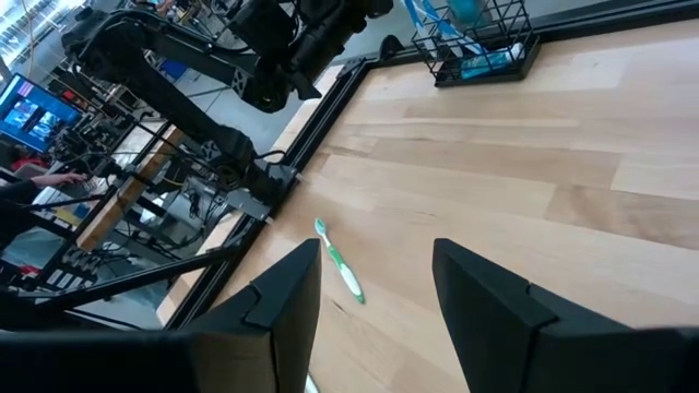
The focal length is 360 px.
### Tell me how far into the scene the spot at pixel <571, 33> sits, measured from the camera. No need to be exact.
49 cm

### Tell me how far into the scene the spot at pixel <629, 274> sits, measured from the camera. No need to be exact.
30 cm

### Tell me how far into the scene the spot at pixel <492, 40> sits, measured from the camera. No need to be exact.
55 cm

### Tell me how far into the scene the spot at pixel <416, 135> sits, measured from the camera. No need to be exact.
58 cm

